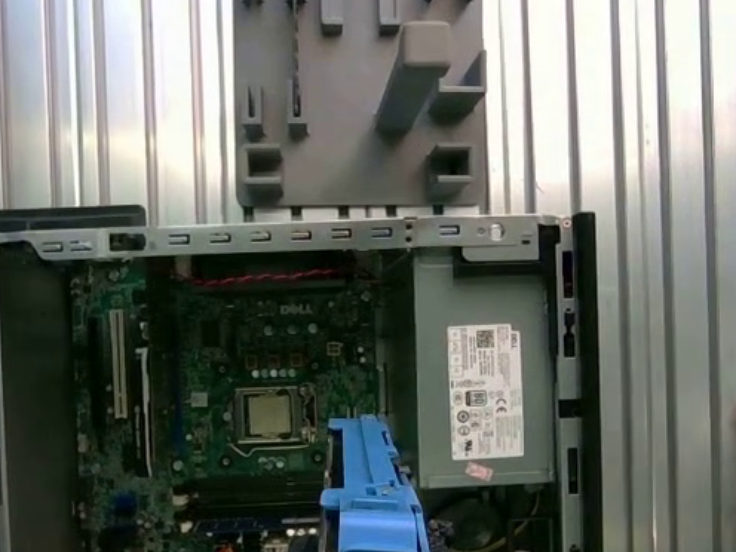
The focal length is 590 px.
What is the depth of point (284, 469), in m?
0.475
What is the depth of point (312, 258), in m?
0.330
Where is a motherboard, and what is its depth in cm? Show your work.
Position in the image: (212, 382)
Edge pixels: (75, 413), (376, 403)
Size in the image = sqrt((376 - 75)**2 + (413 - 403)**2) = 301 px
Real size ~ 24.2 cm
Distance = focal length * real size / size in the image = 590 * 24.2 / 301 = 47.4 cm
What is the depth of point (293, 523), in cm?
46.0
